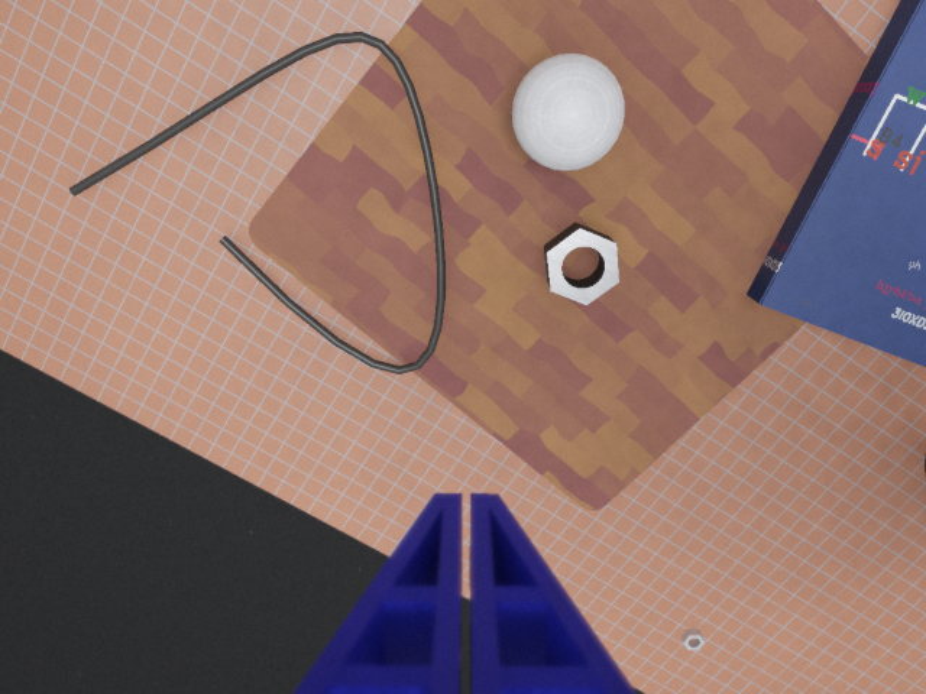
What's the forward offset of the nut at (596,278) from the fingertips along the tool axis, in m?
0.329 m
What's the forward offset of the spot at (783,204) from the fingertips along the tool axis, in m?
0.342 m
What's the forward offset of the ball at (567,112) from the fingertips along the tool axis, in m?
0.286 m
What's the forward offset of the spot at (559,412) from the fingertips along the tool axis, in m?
0.343 m
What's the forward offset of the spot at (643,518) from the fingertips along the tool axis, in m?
0.344 m
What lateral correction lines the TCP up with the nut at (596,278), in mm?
Right 74 mm
